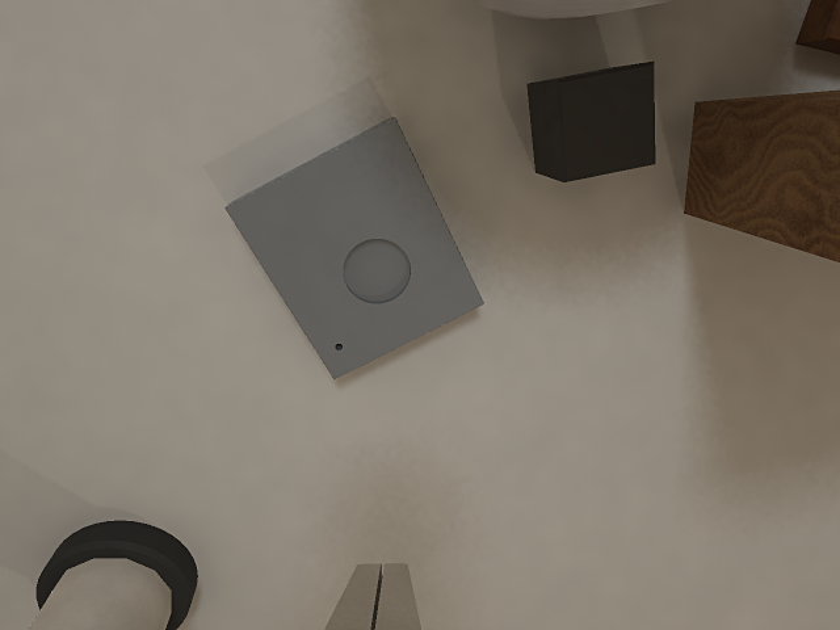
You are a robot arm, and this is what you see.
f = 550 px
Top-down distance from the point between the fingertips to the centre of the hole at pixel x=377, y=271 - 1 centimetre
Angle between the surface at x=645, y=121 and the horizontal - 0 degrees
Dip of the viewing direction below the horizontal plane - 68 degrees
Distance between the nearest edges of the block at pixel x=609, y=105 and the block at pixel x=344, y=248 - 6 centimetres
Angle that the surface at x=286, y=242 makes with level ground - 0 degrees
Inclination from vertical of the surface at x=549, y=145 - 0 degrees
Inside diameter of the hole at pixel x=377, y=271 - 4 centimetres
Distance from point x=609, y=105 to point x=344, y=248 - 14 centimetres
